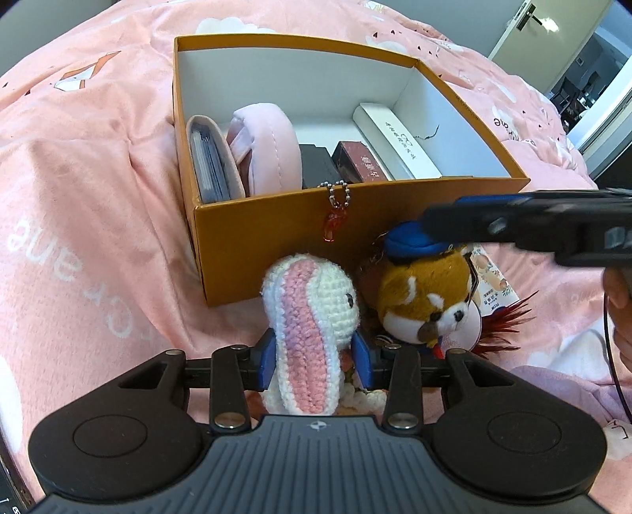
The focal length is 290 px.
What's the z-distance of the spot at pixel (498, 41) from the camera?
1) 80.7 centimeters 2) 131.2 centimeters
2
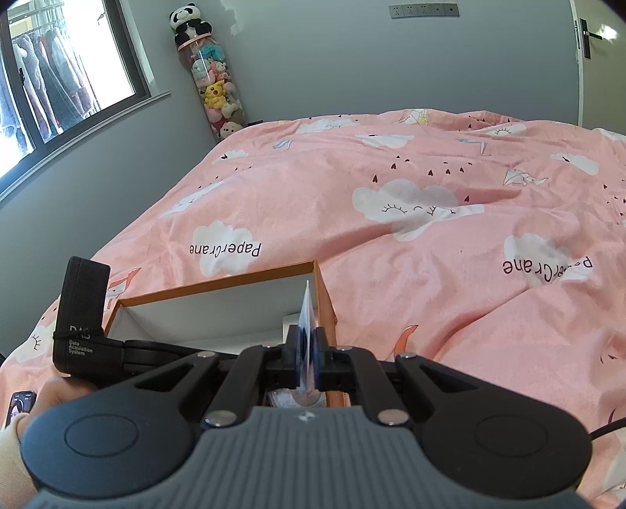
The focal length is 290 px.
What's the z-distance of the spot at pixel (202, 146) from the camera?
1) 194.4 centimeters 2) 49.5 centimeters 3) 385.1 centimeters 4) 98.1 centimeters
1
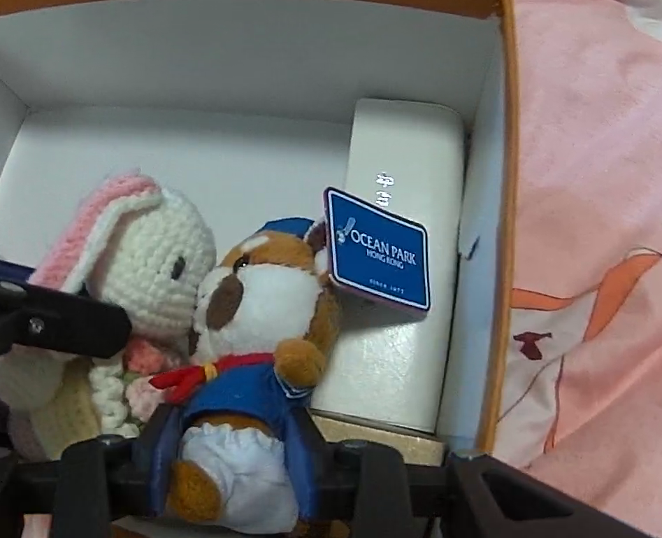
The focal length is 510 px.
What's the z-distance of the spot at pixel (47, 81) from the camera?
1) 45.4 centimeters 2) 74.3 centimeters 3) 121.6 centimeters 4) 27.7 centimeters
4
